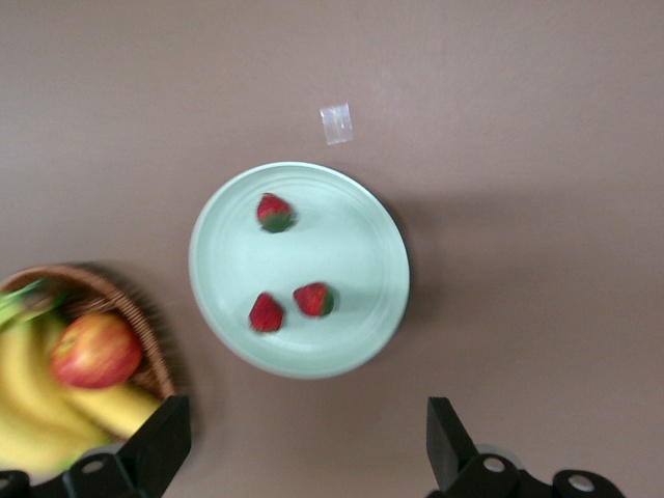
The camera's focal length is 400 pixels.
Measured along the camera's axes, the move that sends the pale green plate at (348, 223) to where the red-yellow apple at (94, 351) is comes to 22.9 cm left, 11.5 cm down and 0.8 cm forward.
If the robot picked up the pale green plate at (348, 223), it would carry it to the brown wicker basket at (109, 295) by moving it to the left in the frame.
